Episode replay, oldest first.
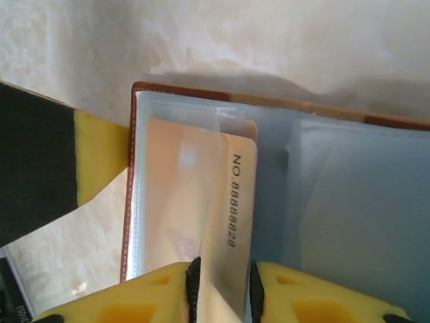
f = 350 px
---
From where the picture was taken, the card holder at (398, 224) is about 76 millimetres away.
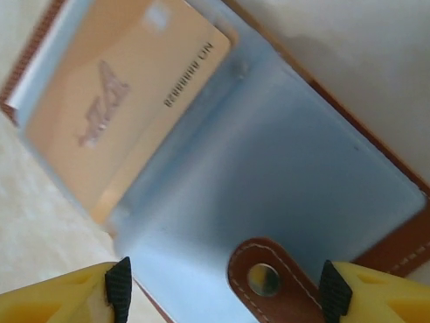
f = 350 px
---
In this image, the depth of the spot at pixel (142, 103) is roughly 118 millimetres.
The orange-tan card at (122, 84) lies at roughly 120 millimetres from the camera.
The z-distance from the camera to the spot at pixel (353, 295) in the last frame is 72 millimetres.
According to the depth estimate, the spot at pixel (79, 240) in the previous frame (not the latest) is 218 millimetres from the camera.
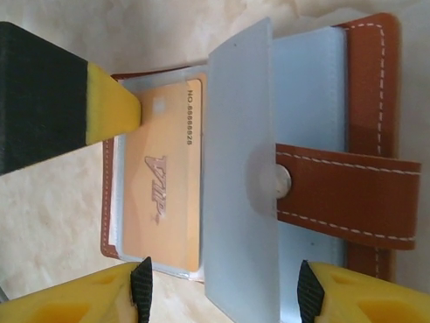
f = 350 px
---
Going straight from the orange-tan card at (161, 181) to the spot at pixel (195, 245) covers 35 millimetres.
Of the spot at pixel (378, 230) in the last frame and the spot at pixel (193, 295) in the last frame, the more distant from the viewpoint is the spot at pixel (193, 295) in the last frame.
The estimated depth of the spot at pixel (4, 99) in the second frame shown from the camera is 154 millimetres.
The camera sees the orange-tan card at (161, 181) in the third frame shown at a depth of 168 millimetres.
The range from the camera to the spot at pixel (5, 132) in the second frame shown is 176 millimetres.
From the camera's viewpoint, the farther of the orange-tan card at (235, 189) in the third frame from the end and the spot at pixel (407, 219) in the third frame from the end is the orange-tan card at (235, 189) in the third frame from the end.
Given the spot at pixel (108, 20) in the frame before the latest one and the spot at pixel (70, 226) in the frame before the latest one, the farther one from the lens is the spot at pixel (70, 226) in the frame before the latest one.
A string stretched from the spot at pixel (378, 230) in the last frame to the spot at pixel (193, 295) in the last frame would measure 106 millimetres.
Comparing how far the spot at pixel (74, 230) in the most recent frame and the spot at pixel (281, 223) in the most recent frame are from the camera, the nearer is the spot at pixel (281, 223) in the most recent frame.
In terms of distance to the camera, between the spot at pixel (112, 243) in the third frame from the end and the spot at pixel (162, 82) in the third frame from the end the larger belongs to the spot at pixel (112, 243) in the third frame from the end.
